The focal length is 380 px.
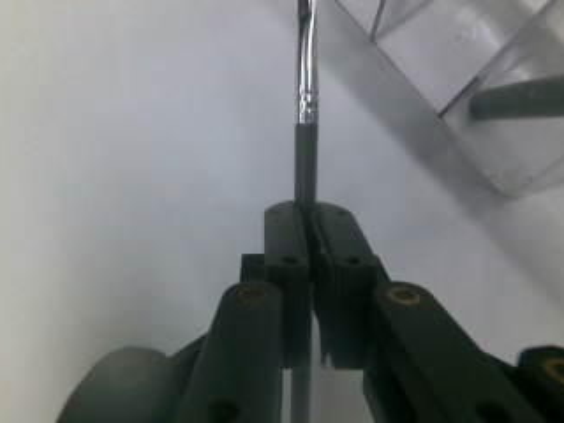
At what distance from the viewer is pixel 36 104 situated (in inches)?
6.40

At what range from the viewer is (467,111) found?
0.15 metres

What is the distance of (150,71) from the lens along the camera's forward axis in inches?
6.33

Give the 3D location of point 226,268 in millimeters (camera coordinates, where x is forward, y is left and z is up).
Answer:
(150, 22, -22)

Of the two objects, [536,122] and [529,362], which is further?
[536,122]

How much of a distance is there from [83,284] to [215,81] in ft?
0.33

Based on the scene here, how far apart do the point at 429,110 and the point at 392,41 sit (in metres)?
0.03

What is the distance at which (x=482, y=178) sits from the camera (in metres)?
0.15

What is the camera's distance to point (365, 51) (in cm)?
15.6

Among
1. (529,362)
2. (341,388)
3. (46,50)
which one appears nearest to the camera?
(529,362)

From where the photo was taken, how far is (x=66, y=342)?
0.15 metres

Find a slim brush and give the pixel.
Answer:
[304, 133]

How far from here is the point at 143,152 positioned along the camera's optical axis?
0.515 feet

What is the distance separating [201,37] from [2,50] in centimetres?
9.1

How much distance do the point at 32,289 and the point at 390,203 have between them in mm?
149

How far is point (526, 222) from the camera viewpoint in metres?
0.14

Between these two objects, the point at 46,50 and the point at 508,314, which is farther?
the point at 46,50

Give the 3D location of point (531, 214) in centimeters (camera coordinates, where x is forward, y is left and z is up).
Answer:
(14.5, -9.3, -0.1)
